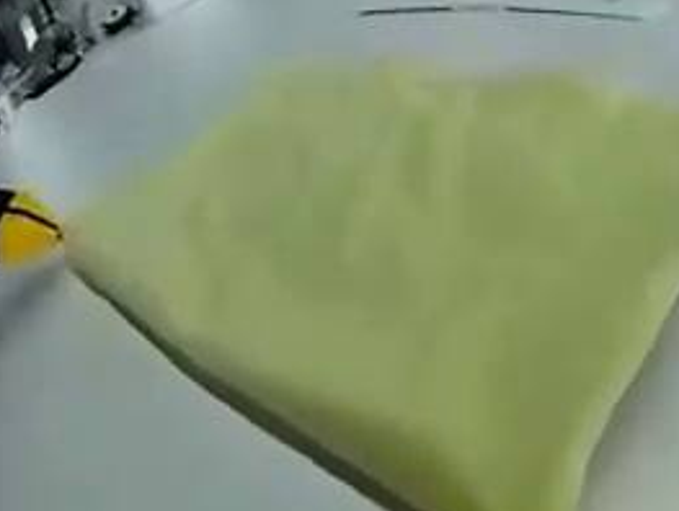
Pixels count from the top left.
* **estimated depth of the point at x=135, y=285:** 270 mm.
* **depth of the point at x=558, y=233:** 173 mm.
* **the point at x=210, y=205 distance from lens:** 289 mm.
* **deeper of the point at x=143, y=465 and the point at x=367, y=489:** The point at x=143, y=465.
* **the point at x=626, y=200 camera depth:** 173 mm.
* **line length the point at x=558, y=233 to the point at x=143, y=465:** 172 mm.
